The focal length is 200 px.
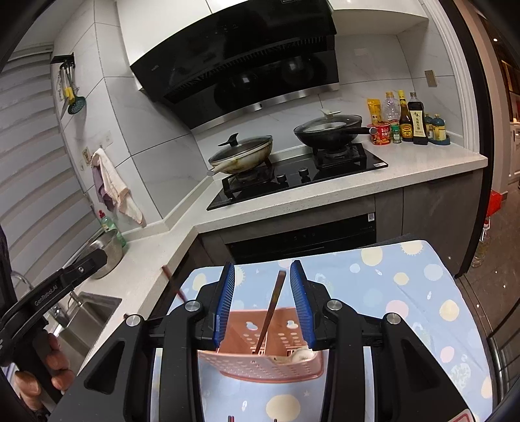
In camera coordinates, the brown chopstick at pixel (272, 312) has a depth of 0.226 m.
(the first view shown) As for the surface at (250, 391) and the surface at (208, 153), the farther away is the surface at (208, 153).
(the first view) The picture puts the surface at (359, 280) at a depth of 0.373 m.
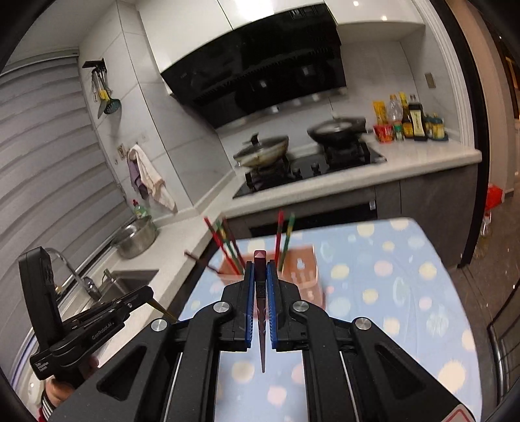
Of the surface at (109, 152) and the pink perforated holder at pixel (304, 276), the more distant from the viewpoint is the surface at (109, 152).
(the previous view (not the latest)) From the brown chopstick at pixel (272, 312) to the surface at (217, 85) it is 1.017 m.
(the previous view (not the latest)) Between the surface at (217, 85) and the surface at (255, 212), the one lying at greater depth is the surface at (217, 85).
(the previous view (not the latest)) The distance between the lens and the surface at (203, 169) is 1.213 m.
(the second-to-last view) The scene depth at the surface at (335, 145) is 0.773 m.
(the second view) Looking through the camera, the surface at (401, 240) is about 0.438 m away.
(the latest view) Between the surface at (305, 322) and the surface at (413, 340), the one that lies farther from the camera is the surface at (413, 340).
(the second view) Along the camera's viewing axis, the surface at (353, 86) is 0.960 m out.
